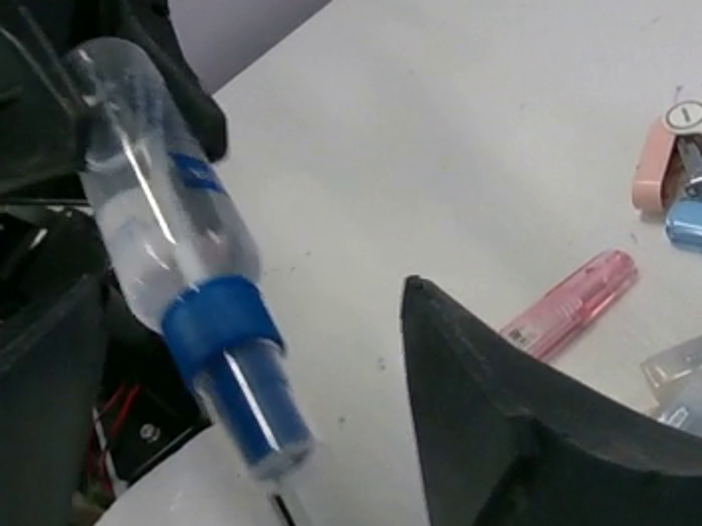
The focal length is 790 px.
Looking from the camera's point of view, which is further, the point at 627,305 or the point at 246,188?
the point at 246,188

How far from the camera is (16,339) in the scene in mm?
105

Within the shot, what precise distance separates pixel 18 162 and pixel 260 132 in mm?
484

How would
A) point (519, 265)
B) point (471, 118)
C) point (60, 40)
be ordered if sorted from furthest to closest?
point (471, 118)
point (519, 265)
point (60, 40)

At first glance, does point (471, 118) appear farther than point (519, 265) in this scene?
Yes

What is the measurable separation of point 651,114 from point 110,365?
0.391m

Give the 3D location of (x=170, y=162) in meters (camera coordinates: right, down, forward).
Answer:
(-0.041, -0.023, 0.175)

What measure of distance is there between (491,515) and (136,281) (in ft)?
0.329

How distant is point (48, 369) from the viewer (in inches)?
4.34

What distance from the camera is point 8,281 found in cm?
45.6

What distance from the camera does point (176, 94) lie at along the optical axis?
8.36 inches

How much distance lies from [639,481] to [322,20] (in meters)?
0.733

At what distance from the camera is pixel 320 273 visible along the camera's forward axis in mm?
542

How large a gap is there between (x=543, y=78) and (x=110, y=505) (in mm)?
411

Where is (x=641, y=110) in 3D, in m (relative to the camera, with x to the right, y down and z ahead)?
(0.181, -0.096, 0.500)

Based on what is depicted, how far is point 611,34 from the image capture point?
552mm

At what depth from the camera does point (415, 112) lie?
59.8 centimetres

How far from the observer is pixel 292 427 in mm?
146

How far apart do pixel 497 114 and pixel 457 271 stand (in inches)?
5.28

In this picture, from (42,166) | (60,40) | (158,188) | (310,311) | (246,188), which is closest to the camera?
(158,188)

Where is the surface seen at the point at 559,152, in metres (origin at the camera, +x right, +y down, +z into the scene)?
(0.133, -0.072, 0.511)

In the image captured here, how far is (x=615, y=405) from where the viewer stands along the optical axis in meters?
0.091
